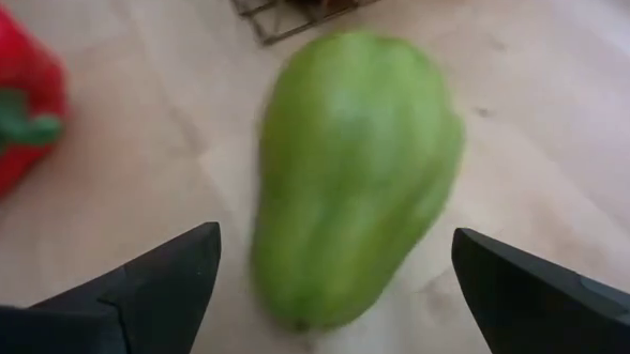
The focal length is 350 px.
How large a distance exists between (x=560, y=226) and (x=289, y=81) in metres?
0.130

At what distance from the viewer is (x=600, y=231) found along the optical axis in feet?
0.491

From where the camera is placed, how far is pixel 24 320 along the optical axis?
0.039m

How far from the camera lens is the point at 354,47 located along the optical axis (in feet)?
0.374

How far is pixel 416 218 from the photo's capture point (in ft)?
0.382

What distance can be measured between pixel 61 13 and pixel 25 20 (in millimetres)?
19

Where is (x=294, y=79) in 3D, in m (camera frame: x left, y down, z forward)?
(0.007, -0.032, 0.115)

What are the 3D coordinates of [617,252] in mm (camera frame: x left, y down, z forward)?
(-126, 32, 145)

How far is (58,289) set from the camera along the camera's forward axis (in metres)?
0.126

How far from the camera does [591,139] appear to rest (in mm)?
172

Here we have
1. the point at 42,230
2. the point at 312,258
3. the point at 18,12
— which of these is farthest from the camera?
the point at 18,12

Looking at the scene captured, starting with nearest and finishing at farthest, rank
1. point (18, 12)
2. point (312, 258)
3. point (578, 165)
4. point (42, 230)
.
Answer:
point (312, 258) → point (42, 230) → point (578, 165) → point (18, 12)

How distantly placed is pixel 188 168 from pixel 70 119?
6.5 centimetres

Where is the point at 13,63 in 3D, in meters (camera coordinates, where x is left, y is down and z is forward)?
(0.101, -0.038, 0.114)

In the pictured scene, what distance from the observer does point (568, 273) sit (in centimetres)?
7.7

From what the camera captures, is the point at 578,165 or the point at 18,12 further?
the point at 18,12

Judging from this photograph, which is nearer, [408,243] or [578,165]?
[408,243]

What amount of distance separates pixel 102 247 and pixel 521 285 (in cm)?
14.2

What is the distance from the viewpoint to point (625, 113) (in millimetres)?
181

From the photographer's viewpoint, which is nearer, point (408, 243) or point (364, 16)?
point (408, 243)

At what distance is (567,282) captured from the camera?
0.071 m

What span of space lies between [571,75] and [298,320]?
0.645ft
